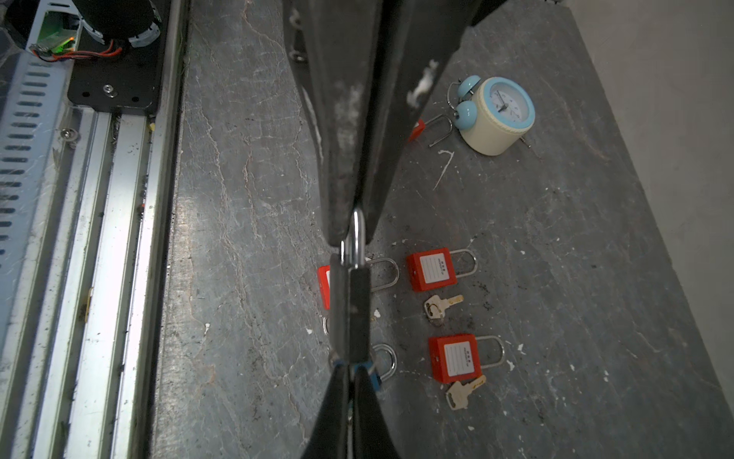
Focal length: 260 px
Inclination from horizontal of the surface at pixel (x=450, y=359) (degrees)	0
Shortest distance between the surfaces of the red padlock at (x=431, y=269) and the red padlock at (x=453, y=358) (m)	0.045
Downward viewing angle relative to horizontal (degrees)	66
